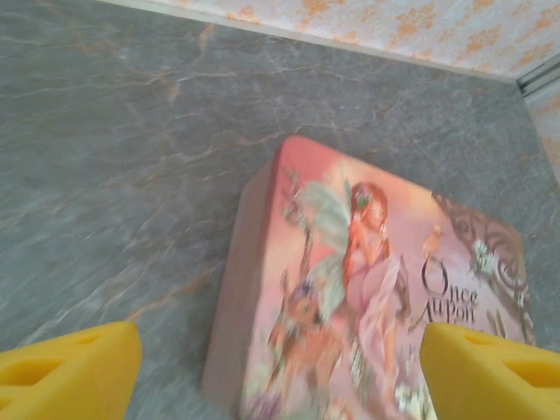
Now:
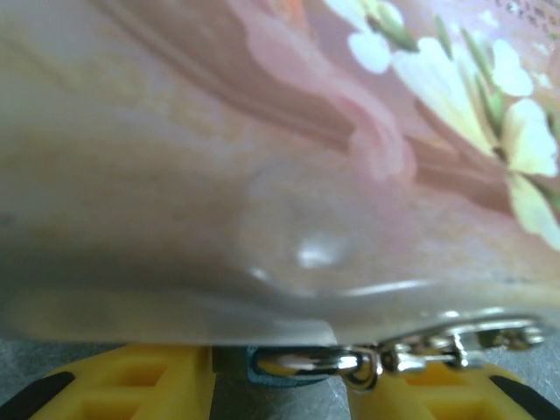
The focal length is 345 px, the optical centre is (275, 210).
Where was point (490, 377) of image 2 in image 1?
on the gripper
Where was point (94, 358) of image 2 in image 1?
on the gripper
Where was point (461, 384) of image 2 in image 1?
on the gripper
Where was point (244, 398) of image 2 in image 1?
out of view
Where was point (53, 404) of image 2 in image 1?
on the gripper
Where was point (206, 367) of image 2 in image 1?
on the gripper
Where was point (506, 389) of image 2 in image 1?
on the gripper
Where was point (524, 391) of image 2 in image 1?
on the gripper
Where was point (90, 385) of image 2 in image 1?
on the gripper
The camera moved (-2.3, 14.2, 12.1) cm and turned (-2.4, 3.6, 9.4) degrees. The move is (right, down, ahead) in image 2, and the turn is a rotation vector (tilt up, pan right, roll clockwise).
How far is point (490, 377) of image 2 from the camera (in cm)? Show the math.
Same point in image 1: it moves with the camera, so can't triangulate
Depth by eye ≈ 6.3 cm
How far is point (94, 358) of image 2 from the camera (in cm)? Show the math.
Same point in image 1: it moves with the camera, so can't triangulate
Depth by eye ≈ 7.0 cm
